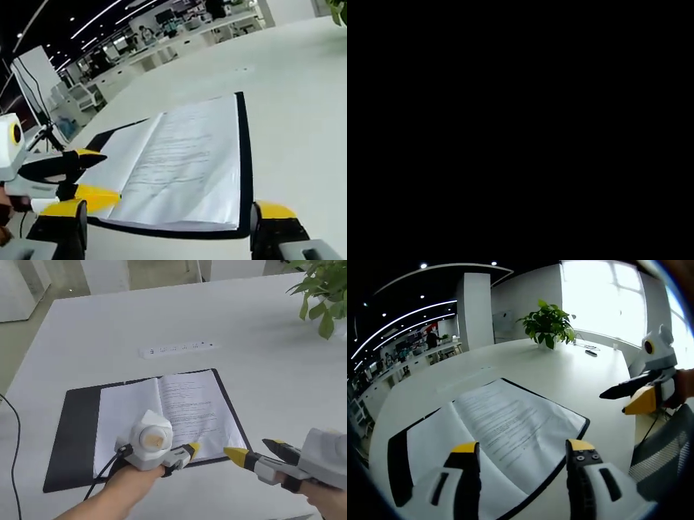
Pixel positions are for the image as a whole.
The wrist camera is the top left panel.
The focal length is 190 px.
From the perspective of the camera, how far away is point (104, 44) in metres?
5.103

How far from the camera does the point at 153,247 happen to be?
18.9cm

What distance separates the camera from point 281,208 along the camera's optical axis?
12.0 centimetres

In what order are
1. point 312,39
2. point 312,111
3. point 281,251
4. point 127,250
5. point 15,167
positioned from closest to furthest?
point 281,251
point 15,167
point 127,250
point 312,111
point 312,39

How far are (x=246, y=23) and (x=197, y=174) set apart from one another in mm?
4213

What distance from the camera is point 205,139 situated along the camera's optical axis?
304 millimetres

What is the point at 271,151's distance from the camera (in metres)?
0.227

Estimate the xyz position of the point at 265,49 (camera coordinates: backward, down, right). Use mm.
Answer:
(-561, -281, 332)

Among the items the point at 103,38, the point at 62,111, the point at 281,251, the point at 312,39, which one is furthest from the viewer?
the point at 103,38

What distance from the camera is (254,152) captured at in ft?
0.790

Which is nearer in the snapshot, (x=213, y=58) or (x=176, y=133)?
(x=176, y=133)

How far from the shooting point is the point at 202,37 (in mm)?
2159

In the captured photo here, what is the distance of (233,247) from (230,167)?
104 mm

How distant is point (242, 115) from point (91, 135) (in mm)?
543

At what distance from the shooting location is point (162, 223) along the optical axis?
0.658ft

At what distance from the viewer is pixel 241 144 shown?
10.40 inches

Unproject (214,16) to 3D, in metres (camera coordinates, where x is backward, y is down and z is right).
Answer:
(-3.821, -2.730, 1.024)

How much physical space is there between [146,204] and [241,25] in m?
4.330

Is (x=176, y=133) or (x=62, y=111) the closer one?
(x=176, y=133)

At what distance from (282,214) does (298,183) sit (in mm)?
82

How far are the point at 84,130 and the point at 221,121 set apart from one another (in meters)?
0.632

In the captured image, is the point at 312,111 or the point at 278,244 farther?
the point at 312,111

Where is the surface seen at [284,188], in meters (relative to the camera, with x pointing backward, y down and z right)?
(-0.176, 0.066, 0.126)
